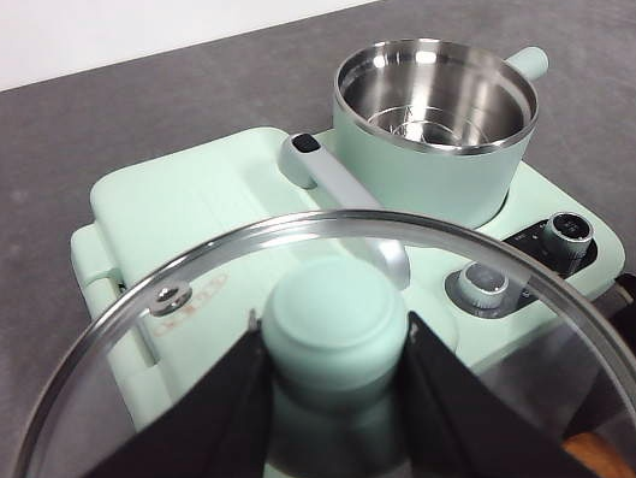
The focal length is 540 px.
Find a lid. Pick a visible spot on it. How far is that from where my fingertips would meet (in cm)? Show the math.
Where the fingertips would meet: at (340, 334), depth ≈ 12.3 cm
Lid: at (342, 337), depth ≈ 10.4 cm
Forward = object depth − fingertip depth = 10.4 − 12.3 = -1.9 cm
Right of the fingertips ≈ 0.0 cm
Down from the fingertips ≈ -0.4 cm
Total distance = √(forward² + right² + down²) = √((-1.9)² + 0.0² + (-0.4)²) = 1.9 cm
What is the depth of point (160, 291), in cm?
17.6
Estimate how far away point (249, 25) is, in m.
0.770
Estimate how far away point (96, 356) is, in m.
0.157
